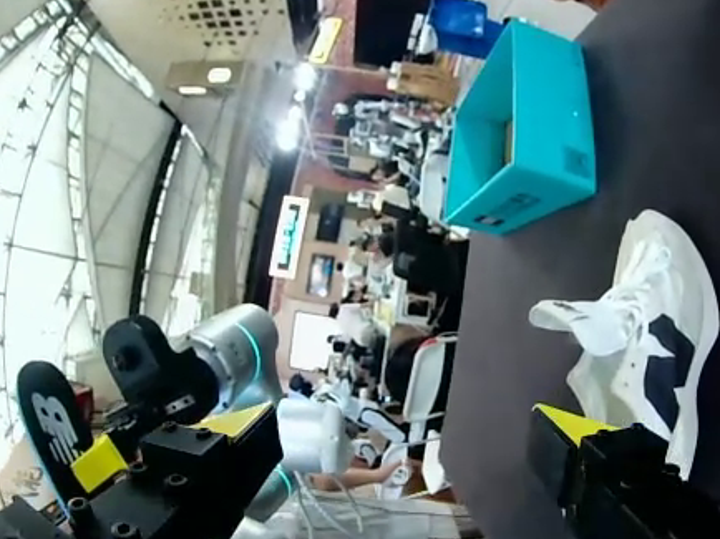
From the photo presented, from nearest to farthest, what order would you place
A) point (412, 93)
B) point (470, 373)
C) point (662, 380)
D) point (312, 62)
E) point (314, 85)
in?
point (662, 380) < point (470, 373) < point (412, 93) < point (312, 62) < point (314, 85)

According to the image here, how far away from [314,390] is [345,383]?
0.52 metres

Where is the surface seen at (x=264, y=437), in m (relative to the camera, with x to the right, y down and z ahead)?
(-0.031, 0.051, 0.097)

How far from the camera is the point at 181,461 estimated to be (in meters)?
0.06

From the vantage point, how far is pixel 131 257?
557.5cm

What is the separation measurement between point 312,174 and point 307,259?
1723 mm

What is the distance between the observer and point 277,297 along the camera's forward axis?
6.88 metres

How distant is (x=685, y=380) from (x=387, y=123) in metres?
4.76

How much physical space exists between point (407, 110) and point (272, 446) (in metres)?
4.72

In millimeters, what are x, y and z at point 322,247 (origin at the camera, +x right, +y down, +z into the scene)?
(-739, -425, 6870)

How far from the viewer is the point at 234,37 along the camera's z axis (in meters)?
5.57

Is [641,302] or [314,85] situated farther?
[314,85]

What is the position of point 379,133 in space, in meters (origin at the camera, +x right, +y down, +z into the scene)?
(0.235, -1.950, 4.746)

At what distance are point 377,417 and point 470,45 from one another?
11.624ft

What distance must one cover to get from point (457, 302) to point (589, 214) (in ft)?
4.67

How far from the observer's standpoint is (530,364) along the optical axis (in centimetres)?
53.5

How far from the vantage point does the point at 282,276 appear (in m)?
7.08

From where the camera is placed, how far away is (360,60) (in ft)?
18.45

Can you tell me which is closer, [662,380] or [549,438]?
[549,438]

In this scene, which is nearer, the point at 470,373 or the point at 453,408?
the point at 470,373

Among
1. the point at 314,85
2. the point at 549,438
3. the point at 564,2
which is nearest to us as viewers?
the point at 549,438

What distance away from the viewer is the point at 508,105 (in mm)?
675

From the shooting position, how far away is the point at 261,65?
5.94m
